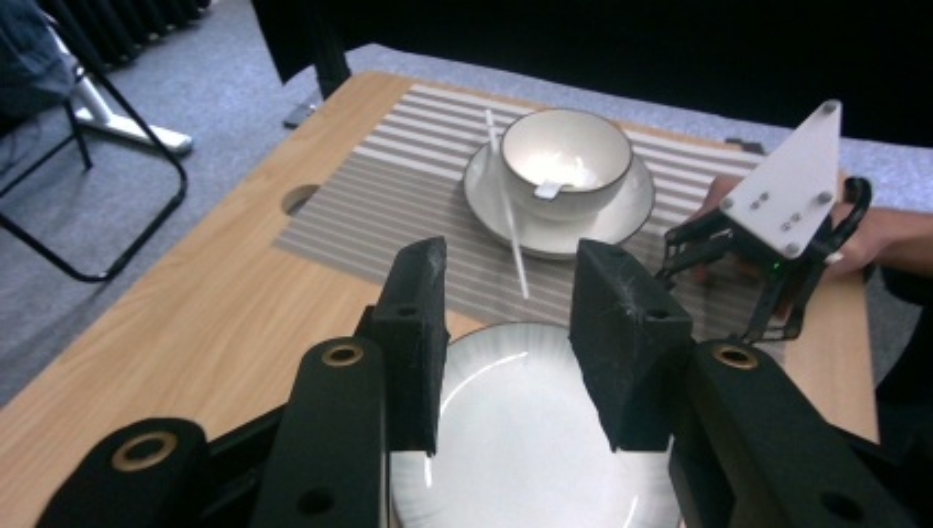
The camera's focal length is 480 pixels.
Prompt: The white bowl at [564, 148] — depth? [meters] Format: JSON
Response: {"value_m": 0.457}

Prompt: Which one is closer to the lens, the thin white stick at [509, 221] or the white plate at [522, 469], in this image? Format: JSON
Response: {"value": "white plate"}

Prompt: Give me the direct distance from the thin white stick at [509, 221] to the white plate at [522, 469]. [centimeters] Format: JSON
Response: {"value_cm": 20.0}

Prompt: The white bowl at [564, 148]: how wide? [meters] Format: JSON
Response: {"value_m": 0.108}

